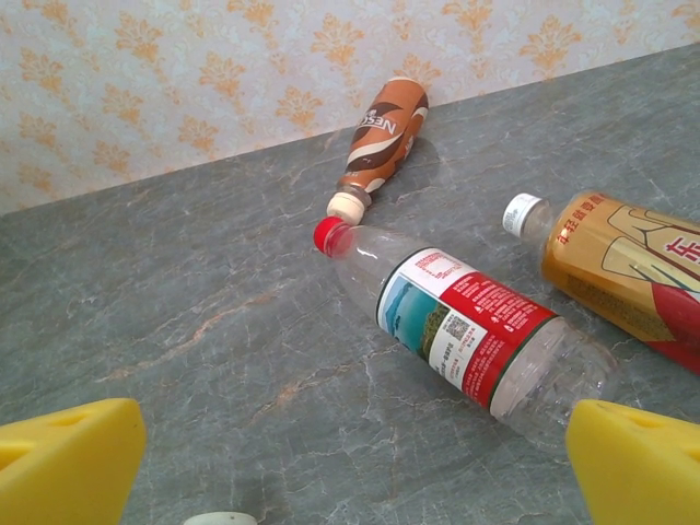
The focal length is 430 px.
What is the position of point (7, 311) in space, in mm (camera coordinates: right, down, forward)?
(-394, 59, 480)

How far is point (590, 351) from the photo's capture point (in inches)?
8.04

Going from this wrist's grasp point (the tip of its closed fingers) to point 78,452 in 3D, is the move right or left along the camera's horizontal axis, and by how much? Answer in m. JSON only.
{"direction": "left", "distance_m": 0.048}

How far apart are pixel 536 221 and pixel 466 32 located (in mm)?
266

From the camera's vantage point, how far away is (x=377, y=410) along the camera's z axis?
0.28 metres

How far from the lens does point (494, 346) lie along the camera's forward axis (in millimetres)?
218

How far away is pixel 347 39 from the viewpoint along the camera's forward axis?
0.46 meters

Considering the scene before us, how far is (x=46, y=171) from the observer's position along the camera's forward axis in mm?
620

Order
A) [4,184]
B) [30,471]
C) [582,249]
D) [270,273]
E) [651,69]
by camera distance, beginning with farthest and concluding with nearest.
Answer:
[4,184] → [651,69] → [270,273] → [582,249] → [30,471]

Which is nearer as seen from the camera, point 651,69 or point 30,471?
point 30,471

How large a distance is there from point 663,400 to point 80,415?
27.0 centimetres

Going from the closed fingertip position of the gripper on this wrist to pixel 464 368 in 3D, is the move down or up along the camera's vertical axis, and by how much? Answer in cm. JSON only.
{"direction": "down", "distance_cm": 2.3}

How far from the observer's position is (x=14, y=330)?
1.482 feet

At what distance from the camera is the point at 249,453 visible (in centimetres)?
28.1

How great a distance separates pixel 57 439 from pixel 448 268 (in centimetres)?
21.9

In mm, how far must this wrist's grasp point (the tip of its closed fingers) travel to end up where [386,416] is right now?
190

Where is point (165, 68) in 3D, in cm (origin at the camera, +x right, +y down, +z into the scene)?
(-22.0, -22.2, 49.4)

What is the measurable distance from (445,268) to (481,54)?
0.31 metres

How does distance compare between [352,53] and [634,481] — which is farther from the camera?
[352,53]

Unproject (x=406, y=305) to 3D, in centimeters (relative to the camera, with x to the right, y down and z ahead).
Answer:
(3.1, 2.8, 25.7)

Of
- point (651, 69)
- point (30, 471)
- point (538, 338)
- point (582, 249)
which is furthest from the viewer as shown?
point (651, 69)

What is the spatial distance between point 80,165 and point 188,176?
181mm

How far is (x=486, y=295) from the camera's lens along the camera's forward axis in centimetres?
23.9

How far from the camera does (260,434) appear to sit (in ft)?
0.94

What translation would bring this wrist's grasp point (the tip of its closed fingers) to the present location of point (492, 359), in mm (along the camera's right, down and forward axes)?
(70, 16, 123)

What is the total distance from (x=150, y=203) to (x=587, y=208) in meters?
0.50

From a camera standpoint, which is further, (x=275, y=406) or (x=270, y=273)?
(x=270, y=273)
